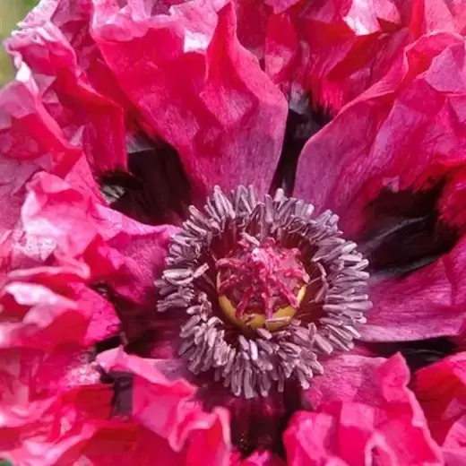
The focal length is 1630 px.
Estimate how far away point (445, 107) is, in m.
0.33
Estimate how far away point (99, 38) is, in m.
0.31
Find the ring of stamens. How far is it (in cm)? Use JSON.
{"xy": [302, 298], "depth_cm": 34.4}
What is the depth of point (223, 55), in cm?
32.7
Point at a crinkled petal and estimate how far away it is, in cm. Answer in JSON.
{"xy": [365, 427], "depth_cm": 29.5}
